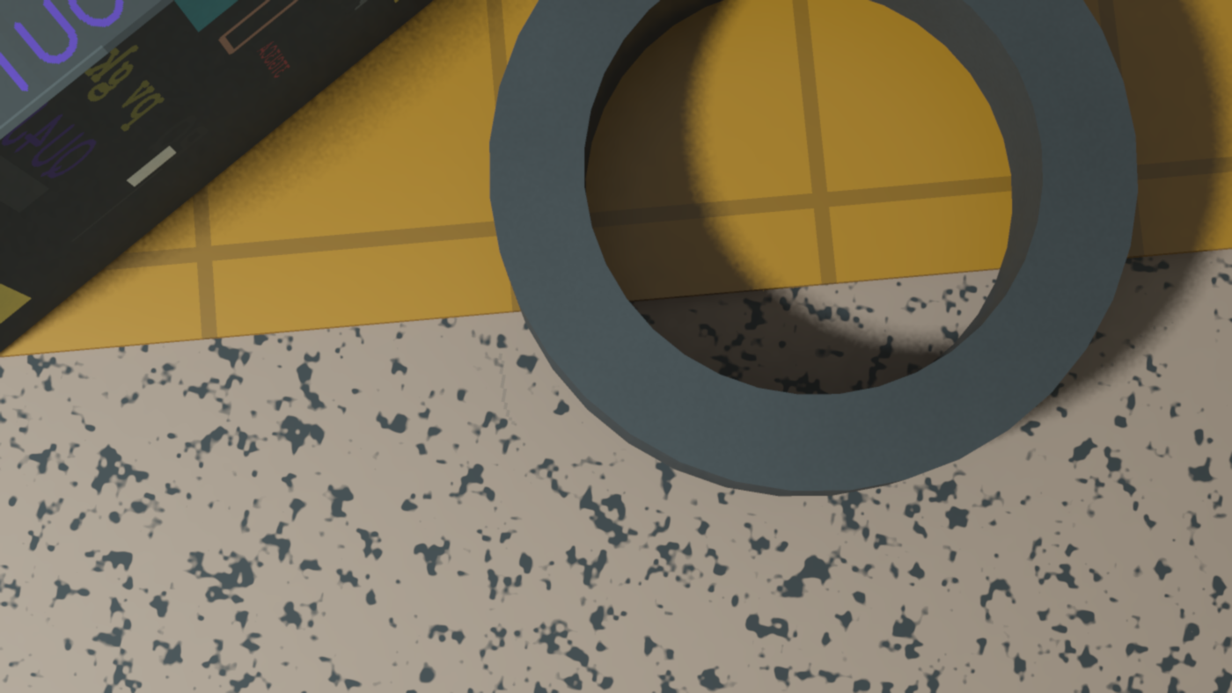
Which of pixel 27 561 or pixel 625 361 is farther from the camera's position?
pixel 27 561

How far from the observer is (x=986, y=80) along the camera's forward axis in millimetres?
334

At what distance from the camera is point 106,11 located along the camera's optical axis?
25.9cm

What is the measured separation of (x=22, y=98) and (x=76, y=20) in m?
0.013

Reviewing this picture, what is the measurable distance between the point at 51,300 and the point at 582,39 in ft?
0.337

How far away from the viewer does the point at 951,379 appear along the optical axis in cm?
31.0

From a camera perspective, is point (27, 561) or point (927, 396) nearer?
point (927, 396)

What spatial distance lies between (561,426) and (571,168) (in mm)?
48

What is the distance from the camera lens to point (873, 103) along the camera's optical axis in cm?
34.0

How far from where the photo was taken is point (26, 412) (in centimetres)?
33.5

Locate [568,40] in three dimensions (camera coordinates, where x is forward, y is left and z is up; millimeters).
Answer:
(316, 8, 51)

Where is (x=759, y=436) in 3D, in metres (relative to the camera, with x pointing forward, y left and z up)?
(0.309, -0.023, -0.015)

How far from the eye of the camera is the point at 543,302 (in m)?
0.311

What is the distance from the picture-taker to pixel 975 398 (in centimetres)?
31.0

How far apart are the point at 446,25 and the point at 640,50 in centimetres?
3.5

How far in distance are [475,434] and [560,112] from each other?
6.0 cm

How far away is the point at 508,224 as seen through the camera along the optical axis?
1.025ft

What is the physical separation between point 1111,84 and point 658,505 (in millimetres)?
105

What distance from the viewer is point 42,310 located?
330 mm

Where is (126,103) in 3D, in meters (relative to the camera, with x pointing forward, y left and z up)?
(0.279, 0.072, 0.036)
